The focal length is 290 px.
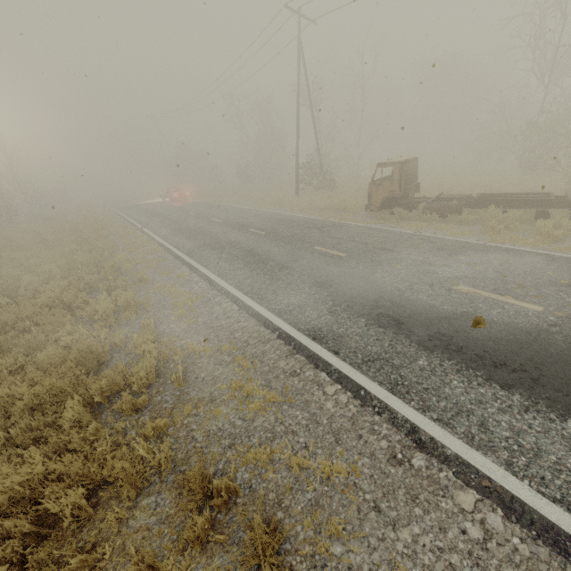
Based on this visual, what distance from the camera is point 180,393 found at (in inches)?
190

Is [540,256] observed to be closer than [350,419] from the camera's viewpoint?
No

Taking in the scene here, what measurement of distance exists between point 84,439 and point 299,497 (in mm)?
3250

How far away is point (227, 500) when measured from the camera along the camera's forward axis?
3.17m

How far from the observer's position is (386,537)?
2.74 metres

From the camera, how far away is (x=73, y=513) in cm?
315

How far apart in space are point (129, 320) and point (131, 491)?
4935 mm

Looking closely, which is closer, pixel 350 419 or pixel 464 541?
pixel 464 541

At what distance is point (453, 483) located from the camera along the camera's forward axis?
10.1 ft

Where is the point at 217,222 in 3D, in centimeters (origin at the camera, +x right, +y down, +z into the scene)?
(-399, -368, 1670)

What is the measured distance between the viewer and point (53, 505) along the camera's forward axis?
10.5 ft

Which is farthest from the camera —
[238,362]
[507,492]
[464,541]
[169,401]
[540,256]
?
[540,256]

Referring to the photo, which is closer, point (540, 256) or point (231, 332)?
point (231, 332)

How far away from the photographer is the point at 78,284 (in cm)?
983

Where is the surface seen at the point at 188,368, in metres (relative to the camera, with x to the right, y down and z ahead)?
(-1.83, 1.57, 5.38)

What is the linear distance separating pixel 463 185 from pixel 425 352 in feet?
61.0

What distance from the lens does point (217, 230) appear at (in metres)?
14.8

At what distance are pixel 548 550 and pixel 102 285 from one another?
1096 cm

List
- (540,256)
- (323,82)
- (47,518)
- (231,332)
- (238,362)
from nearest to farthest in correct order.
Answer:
(47,518)
(238,362)
(231,332)
(540,256)
(323,82)

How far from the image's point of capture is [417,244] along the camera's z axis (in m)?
9.34

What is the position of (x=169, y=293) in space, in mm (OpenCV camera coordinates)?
(-3559, 259, 8727)

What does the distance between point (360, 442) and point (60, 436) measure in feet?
14.5
